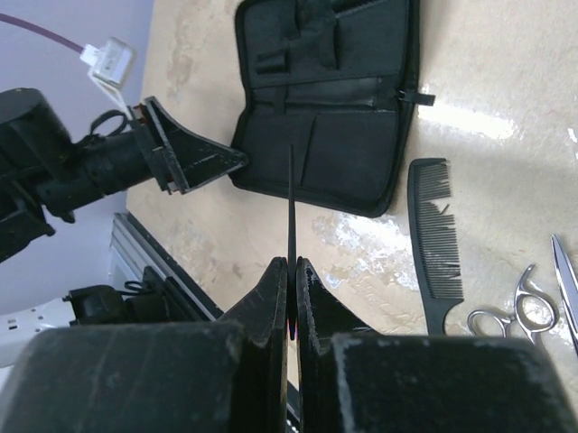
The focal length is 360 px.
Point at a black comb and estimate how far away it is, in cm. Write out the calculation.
Location: (432, 227)
Edges: (413, 248), (457, 243)
Span in the image = √((457 - 413)² + (248 - 243)²) = 44 px
Physical span ≈ 3.5 cm
Depth = focal length × physical span / span in the image = 360 × 3.5 / 44 = 28.6 cm
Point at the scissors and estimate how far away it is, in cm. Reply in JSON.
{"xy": [504, 319], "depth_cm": 24.5}
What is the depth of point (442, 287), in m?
0.278
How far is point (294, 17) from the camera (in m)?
0.340
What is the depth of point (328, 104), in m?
0.343
